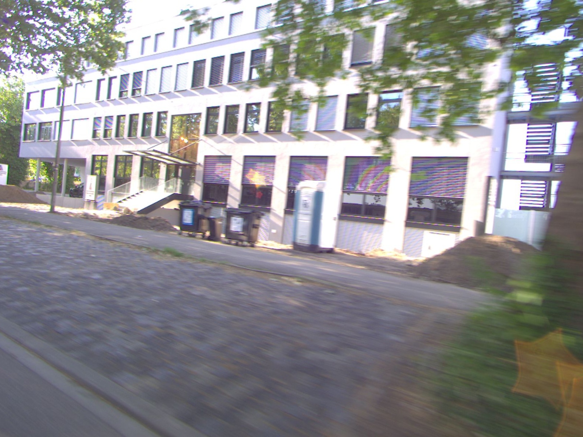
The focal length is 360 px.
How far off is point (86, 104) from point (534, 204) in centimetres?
3747

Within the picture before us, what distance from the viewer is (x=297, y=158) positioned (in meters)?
21.2

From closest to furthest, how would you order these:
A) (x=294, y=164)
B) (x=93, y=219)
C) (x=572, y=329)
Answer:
(x=572, y=329)
(x=93, y=219)
(x=294, y=164)

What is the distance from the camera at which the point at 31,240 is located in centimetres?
973

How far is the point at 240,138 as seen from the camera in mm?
23537

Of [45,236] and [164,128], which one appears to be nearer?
[45,236]

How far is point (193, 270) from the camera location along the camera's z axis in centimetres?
772

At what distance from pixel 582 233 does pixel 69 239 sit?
38.3 ft

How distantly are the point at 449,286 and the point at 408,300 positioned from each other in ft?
7.00

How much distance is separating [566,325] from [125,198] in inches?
1022

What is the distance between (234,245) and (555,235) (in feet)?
36.4

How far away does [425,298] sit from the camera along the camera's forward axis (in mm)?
6464

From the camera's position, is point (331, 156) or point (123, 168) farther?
point (123, 168)

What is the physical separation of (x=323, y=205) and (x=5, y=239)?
8644 millimetres

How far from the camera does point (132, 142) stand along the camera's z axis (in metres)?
30.0

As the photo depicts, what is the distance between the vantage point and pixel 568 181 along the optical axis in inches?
121

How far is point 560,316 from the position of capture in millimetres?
2996

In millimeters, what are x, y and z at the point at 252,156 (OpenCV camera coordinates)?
(-2465, -3758, 22993)

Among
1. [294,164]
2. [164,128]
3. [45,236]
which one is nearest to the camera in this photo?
[45,236]

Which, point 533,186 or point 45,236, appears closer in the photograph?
point 45,236

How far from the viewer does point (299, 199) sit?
1211cm

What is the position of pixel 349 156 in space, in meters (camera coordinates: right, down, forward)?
(3.08, -3.18, 19.12)

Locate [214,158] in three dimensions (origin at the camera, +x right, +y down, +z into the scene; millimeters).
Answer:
(-5254, -3906, 24862)
